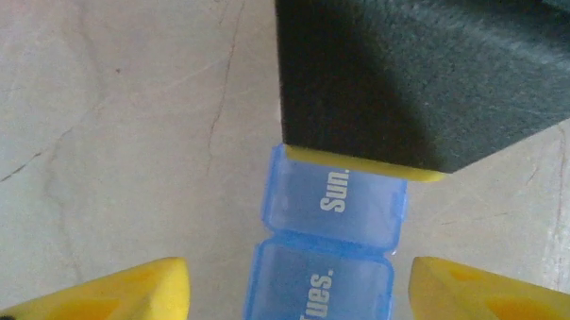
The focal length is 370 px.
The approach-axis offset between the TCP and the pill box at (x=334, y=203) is 1.8 cm.
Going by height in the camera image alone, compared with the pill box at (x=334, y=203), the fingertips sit lower.
